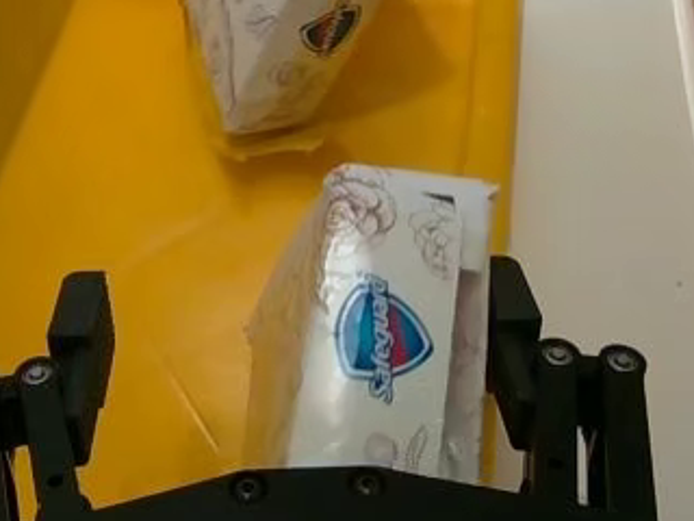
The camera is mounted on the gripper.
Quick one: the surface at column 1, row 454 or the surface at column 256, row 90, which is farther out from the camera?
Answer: surface at column 256, row 90
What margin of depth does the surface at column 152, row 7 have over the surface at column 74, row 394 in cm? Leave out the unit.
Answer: 17.2
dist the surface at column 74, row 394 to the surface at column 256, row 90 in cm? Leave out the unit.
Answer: 13.5
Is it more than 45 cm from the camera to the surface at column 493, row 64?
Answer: No.
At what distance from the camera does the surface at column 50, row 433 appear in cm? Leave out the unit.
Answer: 14.3
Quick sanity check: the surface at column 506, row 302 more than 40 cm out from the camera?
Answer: No.
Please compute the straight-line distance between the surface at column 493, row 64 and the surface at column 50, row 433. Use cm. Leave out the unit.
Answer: 13.9
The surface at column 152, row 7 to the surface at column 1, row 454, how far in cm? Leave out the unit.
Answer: 22.7
